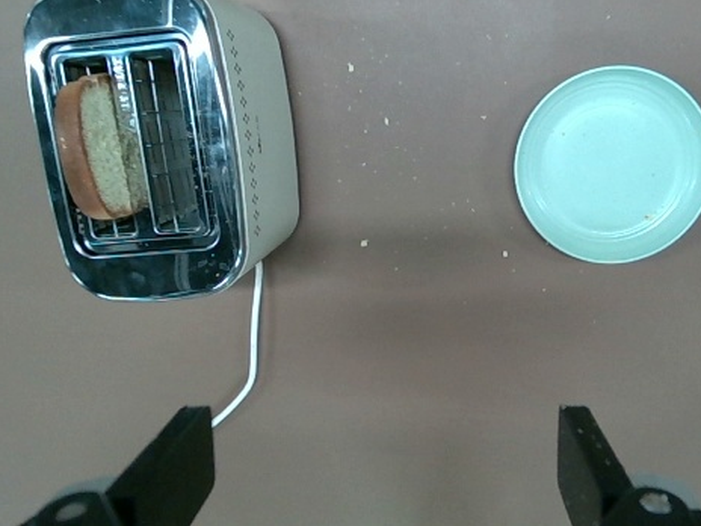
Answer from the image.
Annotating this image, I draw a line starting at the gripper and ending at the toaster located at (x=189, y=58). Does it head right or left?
Left.
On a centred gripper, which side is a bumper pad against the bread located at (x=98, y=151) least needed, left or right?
Right.
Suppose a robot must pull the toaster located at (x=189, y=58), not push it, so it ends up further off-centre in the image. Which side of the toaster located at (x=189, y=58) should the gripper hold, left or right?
Left.
